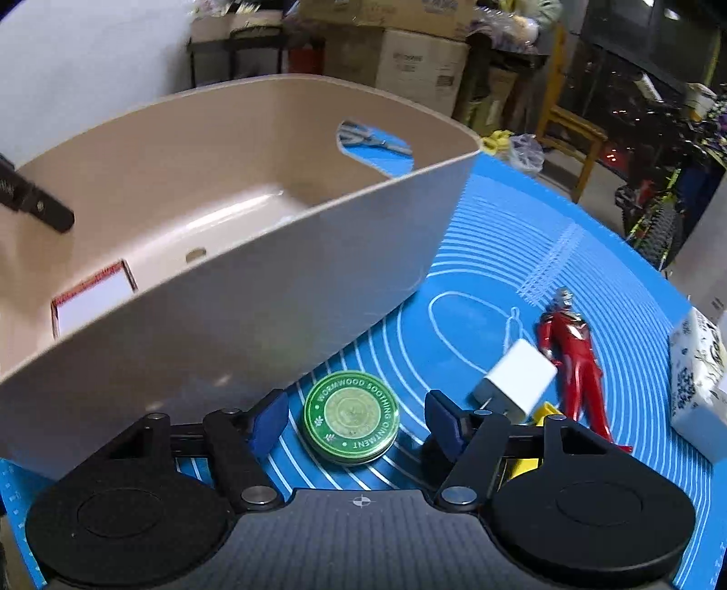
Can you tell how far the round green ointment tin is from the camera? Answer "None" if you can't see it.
167 mm
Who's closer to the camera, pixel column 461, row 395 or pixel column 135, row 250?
Pixel column 461, row 395
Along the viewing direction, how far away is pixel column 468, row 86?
966 mm
